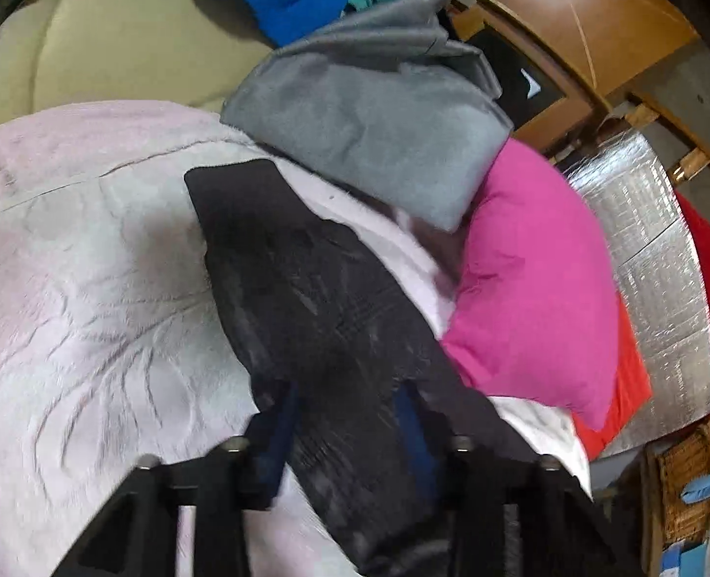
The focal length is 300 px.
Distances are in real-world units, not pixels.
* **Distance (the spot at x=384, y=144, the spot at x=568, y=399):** 14.3 inches.
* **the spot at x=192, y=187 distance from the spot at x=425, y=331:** 7.8 inches.
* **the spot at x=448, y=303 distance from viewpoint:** 13.1 inches.
